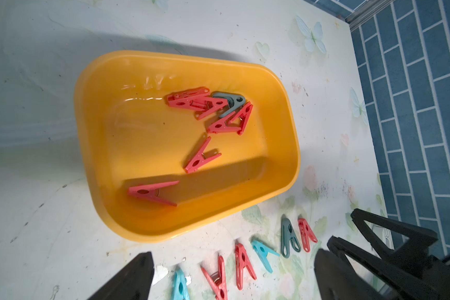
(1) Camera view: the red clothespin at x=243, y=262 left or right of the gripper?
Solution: right
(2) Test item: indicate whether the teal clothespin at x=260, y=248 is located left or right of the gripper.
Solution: right
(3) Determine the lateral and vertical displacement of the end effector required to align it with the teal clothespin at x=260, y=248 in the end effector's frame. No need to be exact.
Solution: right 2 in, down 6 in
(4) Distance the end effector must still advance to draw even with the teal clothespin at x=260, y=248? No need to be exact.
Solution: approx. 5 in
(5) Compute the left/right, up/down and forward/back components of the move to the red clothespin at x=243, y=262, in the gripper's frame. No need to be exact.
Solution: right 1 in, down 6 in, forward 4 in
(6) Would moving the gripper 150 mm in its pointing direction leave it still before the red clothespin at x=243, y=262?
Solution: no
